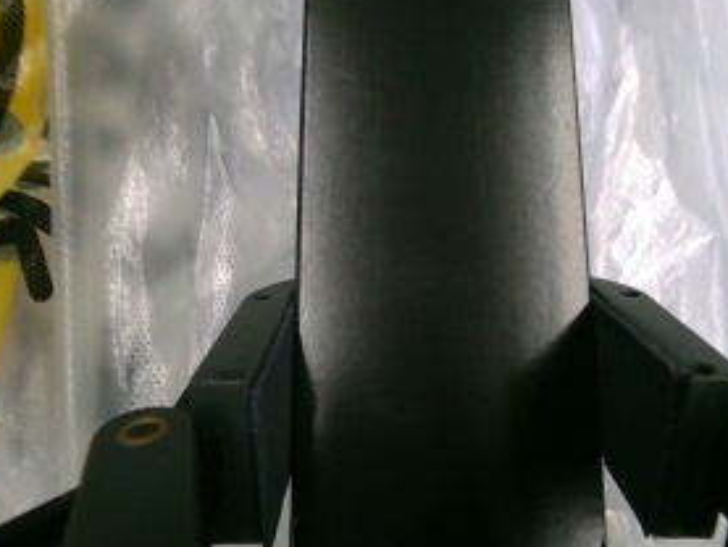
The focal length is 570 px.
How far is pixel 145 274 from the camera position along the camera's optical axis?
5.37 inches

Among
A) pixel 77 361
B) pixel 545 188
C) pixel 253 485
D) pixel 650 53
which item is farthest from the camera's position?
pixel 650 53

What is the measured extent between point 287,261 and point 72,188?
0.186 ft

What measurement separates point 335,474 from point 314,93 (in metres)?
0.06

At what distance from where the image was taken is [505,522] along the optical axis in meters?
0.08

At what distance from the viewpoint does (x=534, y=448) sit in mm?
81

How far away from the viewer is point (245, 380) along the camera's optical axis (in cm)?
6.7

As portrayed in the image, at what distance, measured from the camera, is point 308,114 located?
9.3 centimetres

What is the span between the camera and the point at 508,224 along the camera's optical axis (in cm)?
8.9

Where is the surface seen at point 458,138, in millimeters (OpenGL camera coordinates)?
(15, 22, -92)

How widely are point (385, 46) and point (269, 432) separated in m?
0.06

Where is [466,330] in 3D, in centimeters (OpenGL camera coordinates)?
(1.5, -0.8, -8.5)

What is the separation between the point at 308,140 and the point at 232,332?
33 millimetres

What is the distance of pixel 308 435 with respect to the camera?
0.270ft

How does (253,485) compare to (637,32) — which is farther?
(637,32)

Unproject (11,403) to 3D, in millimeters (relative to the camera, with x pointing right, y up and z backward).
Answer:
(-79, -29, -132)

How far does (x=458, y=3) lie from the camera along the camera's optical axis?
0.10 m

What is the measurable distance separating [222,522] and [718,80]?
7.23 inches

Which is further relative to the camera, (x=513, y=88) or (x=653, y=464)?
(x=513, y=88)

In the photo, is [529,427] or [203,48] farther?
[203,48]

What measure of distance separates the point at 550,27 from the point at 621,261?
0.08m

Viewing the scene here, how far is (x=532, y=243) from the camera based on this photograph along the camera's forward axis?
8.8cm

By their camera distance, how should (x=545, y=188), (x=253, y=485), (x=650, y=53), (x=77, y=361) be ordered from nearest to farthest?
(x=253, y=485) → (x=545, y=188) → (x=77, y=361) → (x=650, y=53)
